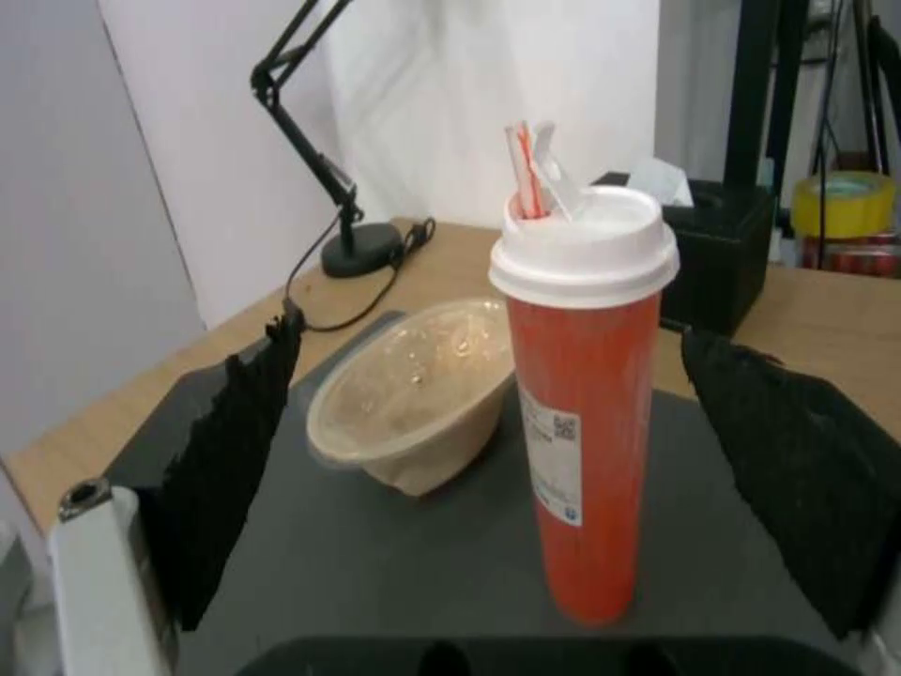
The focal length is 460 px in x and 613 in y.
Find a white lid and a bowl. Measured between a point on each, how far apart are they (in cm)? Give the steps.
White lid: pixel (611, 256), depth ≈ 19.0 cm
Bowl: pixel (404, 411), depth ≈ 41.9 cm
Difference in the image plane ≈ 13.4 cm
Depth difference = 41.9 - 19.0 = 22.9 cm
Distance = √(difference in the image plane² + depth difference²) = √(13.4² + 22.9²) = 26.5 cm
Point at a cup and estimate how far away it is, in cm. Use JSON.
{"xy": [583, 280], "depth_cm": 18.9}
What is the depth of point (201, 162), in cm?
95.6
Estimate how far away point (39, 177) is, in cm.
82.4
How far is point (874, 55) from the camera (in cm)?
180.3
